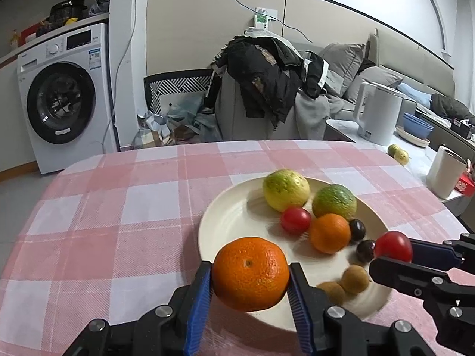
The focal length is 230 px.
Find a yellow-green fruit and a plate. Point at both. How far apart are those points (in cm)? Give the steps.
Yellow-green fruit: pixel (286, 189), depth: about 23.7 cm
Plate: pixel (240, 212), depth: about 25.8 cm
Gap in the image plane: about 5.4 cm
Depth gap = 25.8 - 23.7 = 2.1 cm
Total distance = sqrt(gap in the image plane^2 + depth gap^2) = sqrt(5.4^2 + 2.1^2) = 5.8 cm
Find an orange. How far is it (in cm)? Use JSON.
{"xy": [251, 269], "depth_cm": 10.8}
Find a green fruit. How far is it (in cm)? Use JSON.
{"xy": [334, 199], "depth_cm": 22.5}
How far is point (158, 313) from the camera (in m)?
0.07
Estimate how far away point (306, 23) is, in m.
1.45
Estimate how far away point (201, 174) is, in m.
0.33
